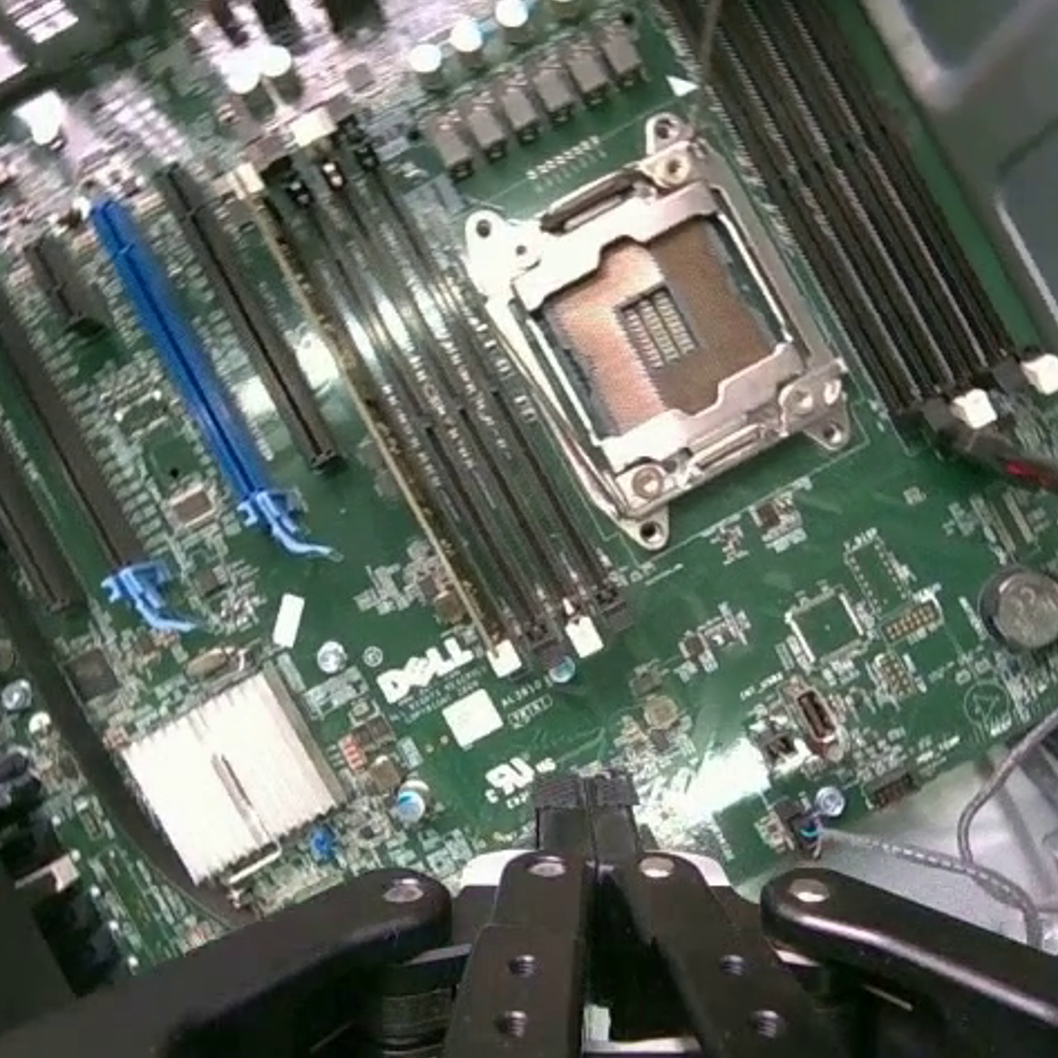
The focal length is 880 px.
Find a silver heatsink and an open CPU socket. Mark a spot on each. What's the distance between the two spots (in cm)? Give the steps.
Silver heatsink: at (231, 761), depth ≈ 23.2 cm
Open CPU socket: at (660, 341), depth ≈ 23.9 cm
Gap in the image plane ≈ 16.0 cm
Depth gap = 23.9 - 23.2 = 0.7 cm
Distance = √(gap in the image plane² + depth gap²) = √(16.0² + 0.7²) = 16.0 cm
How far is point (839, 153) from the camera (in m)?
0.236
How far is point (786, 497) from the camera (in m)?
0.240
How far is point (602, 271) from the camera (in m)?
0.238
